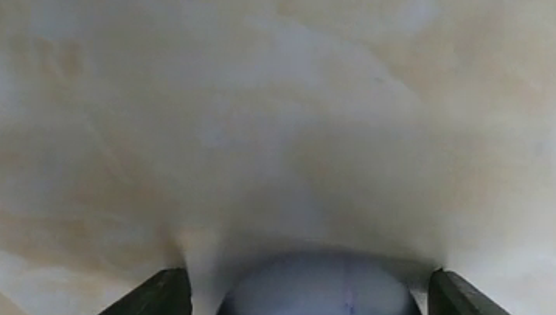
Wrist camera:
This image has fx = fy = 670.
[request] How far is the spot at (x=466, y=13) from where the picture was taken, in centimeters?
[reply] 11.3 centimeters
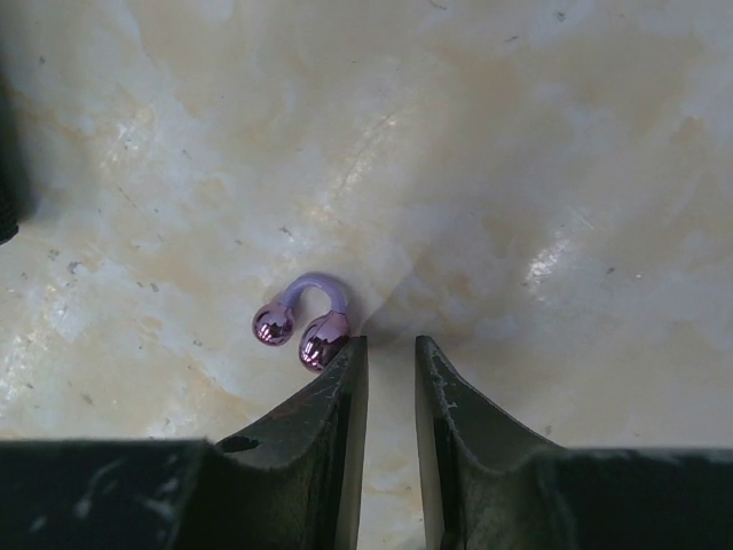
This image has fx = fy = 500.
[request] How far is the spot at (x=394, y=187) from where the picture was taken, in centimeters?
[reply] 13.7 centimeters
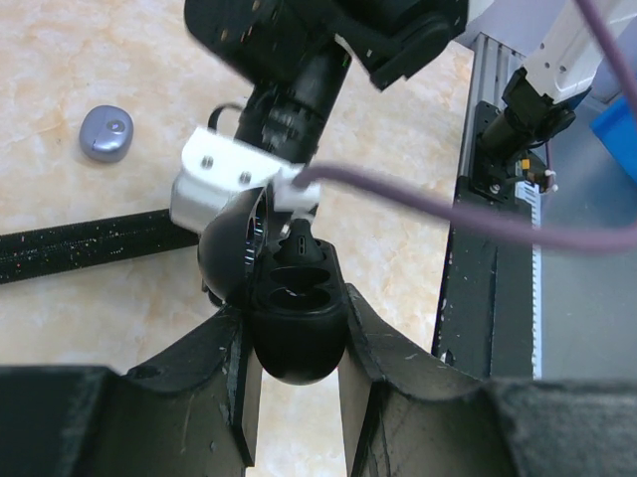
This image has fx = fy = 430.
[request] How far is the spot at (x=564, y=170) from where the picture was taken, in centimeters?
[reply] 69.8 centimeters
